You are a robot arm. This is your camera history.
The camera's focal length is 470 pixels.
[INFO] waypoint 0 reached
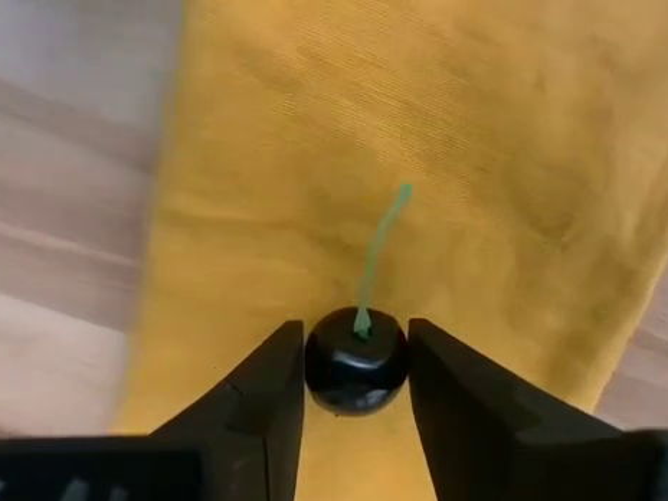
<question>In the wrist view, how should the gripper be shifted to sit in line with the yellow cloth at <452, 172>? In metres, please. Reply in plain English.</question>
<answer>The move is 0.020 meters right and 0.037 meters up.</answer>
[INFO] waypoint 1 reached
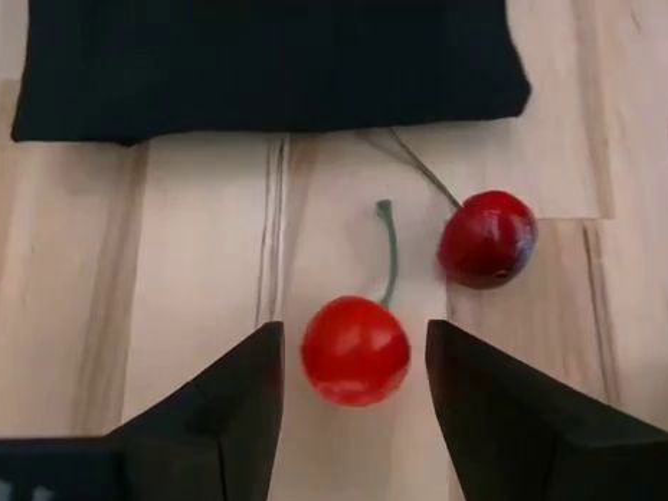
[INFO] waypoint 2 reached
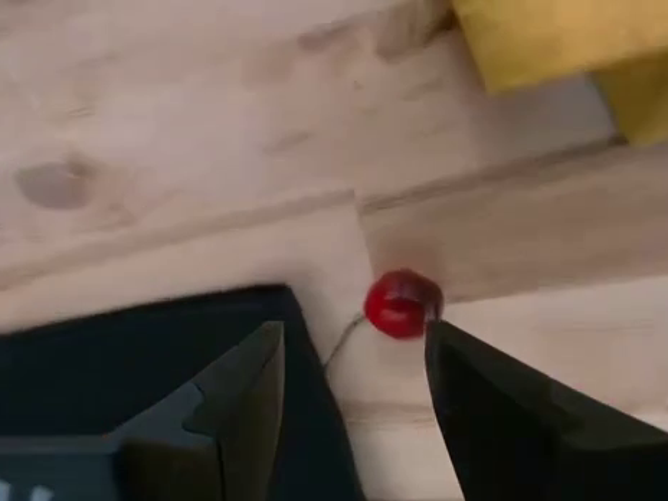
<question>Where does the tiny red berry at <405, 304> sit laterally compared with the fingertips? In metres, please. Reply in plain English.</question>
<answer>Probably 0.015 meters right.</answer>
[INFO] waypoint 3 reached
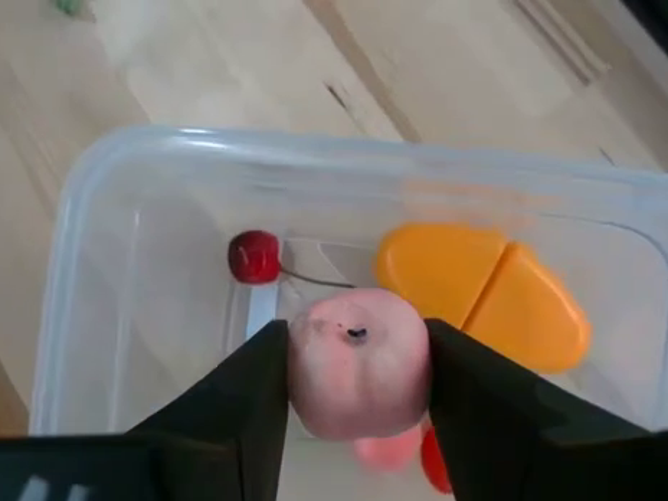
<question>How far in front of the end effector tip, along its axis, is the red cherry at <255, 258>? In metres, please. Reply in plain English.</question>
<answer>The red cherry at <255, 258>: 0.085 meters.</answer>
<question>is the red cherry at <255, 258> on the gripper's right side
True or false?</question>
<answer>false</answer>
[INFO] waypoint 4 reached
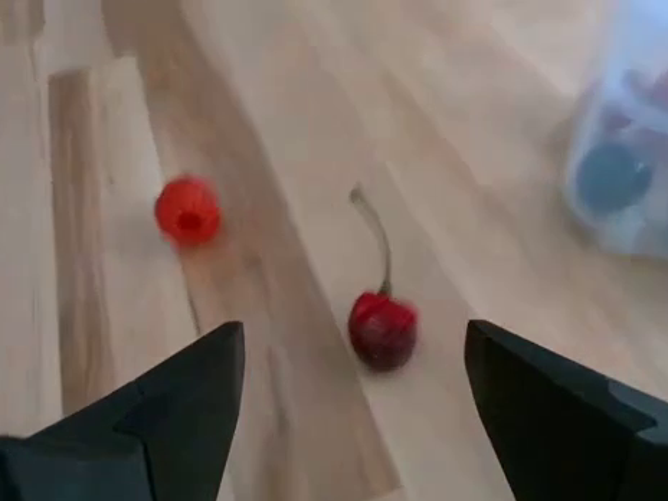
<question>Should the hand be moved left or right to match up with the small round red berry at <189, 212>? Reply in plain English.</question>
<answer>The small round red berry at <189, 212>? left.</answer>
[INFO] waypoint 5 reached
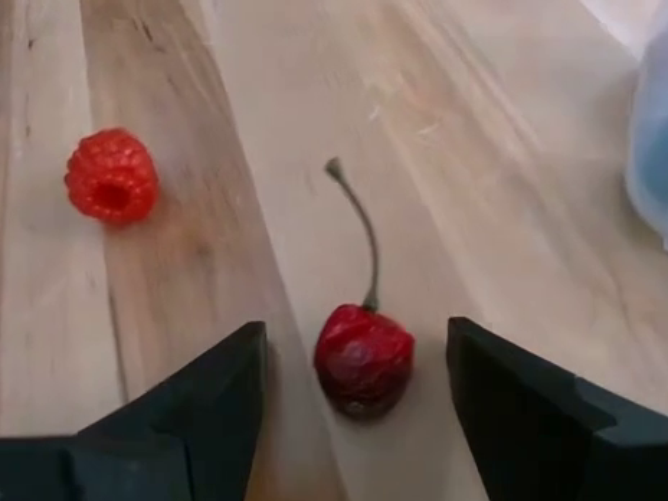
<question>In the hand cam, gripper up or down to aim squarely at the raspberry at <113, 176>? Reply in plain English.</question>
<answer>Looks like up.</answer>
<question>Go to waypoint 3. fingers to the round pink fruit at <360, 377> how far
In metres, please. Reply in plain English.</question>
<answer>I estimate 0.022 meters.</answer>
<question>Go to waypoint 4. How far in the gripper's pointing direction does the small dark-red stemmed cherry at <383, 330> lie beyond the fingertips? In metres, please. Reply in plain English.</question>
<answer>That'd be 0.025 meters.</answer>
